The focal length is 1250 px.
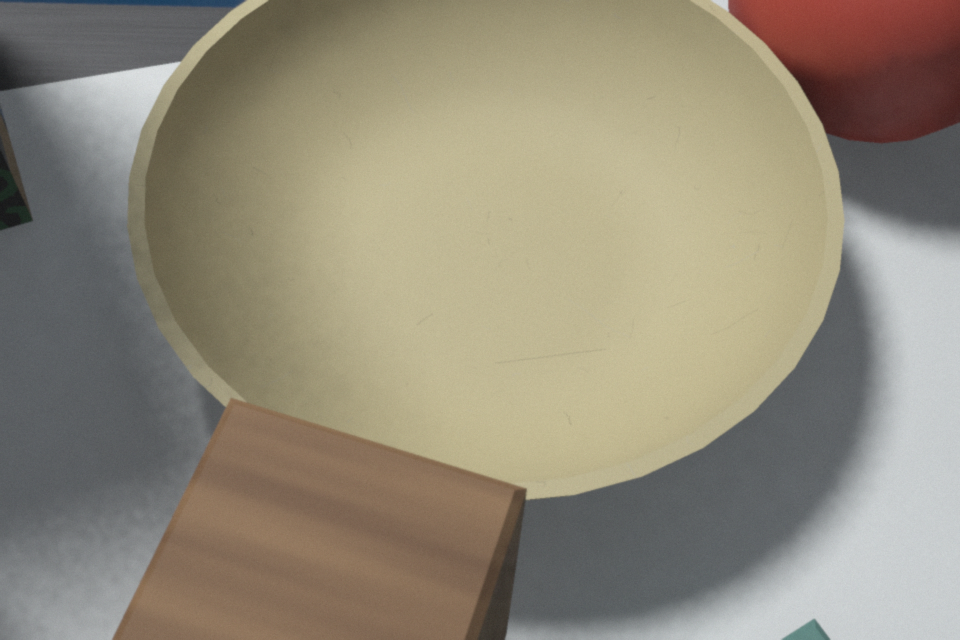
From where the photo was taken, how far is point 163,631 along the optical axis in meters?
0.149

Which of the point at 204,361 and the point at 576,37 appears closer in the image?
the point at 204,361

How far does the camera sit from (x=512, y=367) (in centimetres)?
23.7

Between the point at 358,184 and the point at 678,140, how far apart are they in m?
0.067

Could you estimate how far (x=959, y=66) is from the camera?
0.236m

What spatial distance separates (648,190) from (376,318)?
63 mm

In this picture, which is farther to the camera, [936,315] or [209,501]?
[936,315]

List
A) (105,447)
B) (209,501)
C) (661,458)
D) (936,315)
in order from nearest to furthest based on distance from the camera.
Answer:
(209,501), (661,458), (105,447), (936,315)

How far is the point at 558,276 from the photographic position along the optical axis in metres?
0.249

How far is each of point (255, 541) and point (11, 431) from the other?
0.096 metres

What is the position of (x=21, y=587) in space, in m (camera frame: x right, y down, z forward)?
(-0.079, 0.046, 0.216)

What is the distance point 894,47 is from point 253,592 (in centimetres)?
15.7

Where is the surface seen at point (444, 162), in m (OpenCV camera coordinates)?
(-0.007, -0.033, 0.263)

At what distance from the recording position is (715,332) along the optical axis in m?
0.234

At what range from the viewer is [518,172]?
0.263 meters

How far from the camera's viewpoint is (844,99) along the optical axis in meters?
0.245

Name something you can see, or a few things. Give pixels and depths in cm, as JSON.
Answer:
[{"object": "bowl", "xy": [489, 226], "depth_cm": 25.5}]

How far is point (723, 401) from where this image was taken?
0.698 ft
